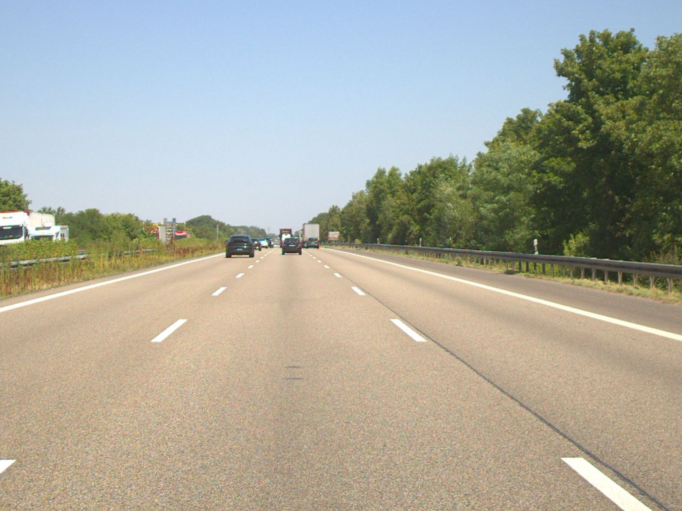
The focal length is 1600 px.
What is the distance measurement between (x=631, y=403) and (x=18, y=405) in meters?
5.51

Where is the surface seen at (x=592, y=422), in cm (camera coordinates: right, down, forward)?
(205, 135, 1313)

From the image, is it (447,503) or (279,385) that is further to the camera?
(279,385)

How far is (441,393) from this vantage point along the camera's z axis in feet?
50.4

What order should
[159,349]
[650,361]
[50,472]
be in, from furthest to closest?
[159,349], [650,361], [50,472]

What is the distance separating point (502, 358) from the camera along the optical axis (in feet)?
65.0

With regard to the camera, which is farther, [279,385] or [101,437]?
[279,385]

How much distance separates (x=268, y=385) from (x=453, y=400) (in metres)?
2.18

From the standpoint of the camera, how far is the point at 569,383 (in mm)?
16568

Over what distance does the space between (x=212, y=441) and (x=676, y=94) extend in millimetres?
43126

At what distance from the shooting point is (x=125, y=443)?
458 inches

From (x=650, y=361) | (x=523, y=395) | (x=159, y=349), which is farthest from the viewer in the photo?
(x=159, y=349)

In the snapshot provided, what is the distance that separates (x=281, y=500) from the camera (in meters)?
9.34

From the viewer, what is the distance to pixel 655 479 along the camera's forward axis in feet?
32.8

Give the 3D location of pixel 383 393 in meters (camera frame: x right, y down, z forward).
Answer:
(0.40, 1.31, 15.42)

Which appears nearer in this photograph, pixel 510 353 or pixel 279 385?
pixel 279 385

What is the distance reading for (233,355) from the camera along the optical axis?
2002 cm

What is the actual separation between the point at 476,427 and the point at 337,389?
3.19 meters

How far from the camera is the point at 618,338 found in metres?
24.1

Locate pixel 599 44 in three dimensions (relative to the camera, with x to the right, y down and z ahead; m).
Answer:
(9.76, -7.91, 60.79)

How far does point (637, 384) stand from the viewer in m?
16.4

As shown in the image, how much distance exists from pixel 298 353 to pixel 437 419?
732 cm

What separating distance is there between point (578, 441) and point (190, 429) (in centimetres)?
293
